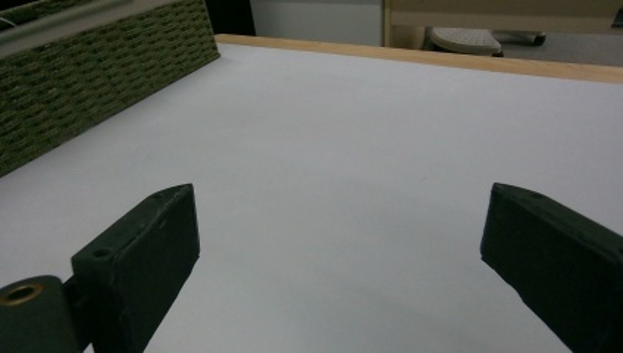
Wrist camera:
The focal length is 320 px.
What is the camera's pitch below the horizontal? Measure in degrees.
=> about 41°
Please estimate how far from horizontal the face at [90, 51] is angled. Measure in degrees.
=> about 88°
